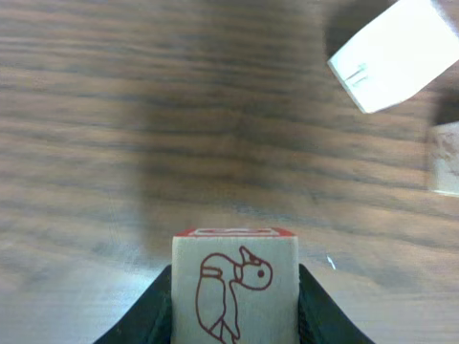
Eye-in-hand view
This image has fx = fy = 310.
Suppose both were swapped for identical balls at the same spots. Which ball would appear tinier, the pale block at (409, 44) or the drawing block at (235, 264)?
the pale block
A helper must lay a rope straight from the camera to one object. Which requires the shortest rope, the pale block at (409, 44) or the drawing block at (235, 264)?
the drawing block
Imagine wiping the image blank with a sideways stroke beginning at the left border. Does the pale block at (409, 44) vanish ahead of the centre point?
no
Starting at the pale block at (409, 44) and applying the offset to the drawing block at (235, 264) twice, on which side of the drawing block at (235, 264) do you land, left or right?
left
